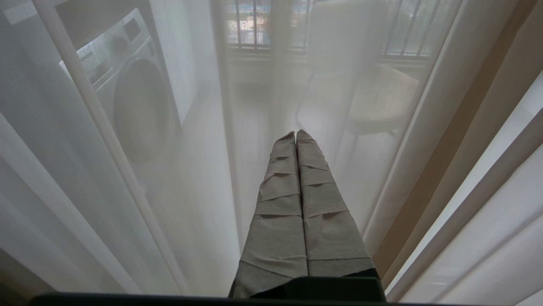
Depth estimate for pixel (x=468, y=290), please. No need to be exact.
0.75m
